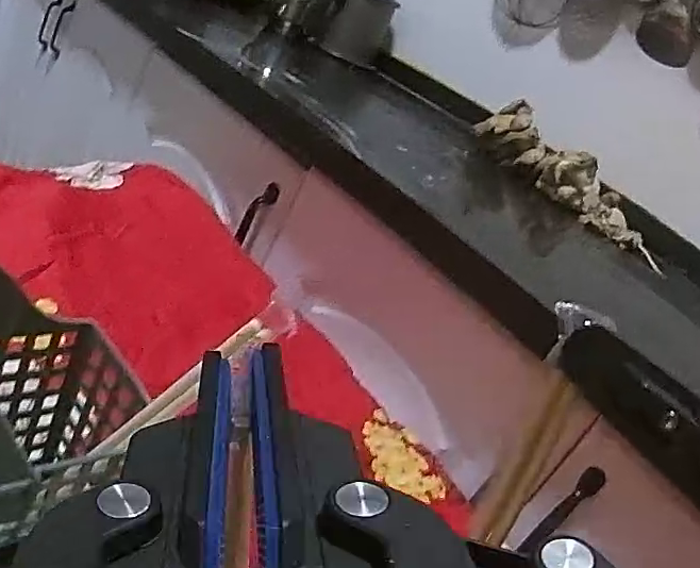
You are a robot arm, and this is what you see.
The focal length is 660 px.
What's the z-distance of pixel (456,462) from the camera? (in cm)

The depth is 57.0 cm.

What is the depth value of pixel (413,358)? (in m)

Approximately 0.606 m.

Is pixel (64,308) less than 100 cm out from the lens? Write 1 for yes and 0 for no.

1

